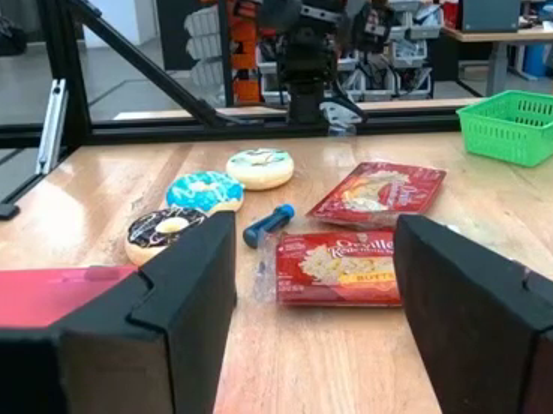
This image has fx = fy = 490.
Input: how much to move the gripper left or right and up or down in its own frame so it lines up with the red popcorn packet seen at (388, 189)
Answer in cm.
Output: 12.1 centimetres right / 17.2 centimetres down
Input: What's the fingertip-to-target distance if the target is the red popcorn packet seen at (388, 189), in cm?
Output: approx 43.3 centimetres
